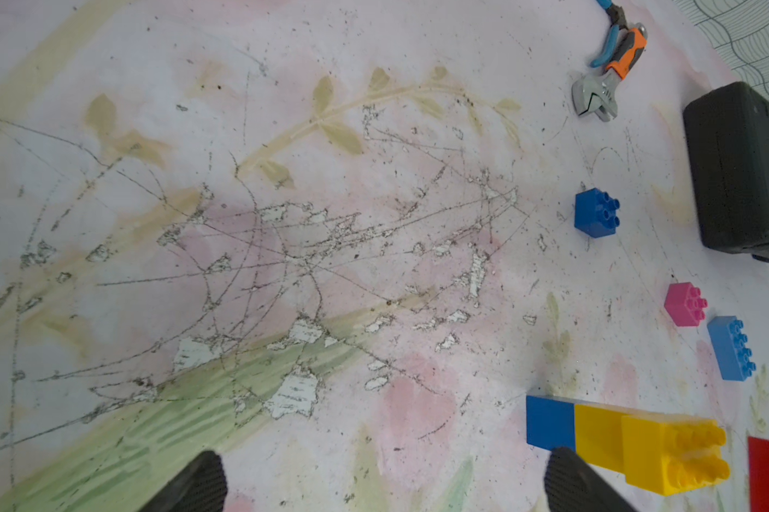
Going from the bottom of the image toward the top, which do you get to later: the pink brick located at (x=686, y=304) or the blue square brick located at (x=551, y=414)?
the pink brick

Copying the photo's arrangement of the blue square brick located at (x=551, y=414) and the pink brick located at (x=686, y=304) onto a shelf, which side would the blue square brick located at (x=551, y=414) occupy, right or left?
left

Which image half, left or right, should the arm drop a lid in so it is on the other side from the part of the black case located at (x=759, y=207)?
left

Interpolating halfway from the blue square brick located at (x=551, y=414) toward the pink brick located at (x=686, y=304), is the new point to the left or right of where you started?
right

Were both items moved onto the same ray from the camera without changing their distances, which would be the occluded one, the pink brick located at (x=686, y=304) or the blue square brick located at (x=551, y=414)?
the pink brick

